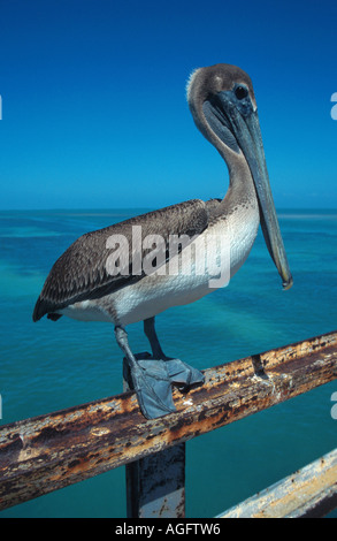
How far does the camera sit from the spot at (167, 275) in cm? Answer in JSON.
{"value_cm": 75.9}
Say which is more distant from the camera: the spot at (119, 450) or the spot at (151, 257). Answer in JSON.
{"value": "spot at (151, 257)"}
At what distance from the camera does the brown pelican at (189, 220) appear in cm? Answer in JSON.
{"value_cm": 76.9}
Find the depth of the spot at (223, 112). [cm] Answer in JSON.
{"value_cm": 85.7}
distance the spot at (119, 450) and the brown pelican at (189, 220)
[cm] Answer in JSON.
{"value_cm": 32.8}
Let me check the distance from the spot at (151, 257) to the spot at (167, 275). [cm] Answer in JSON.
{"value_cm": 3.6}
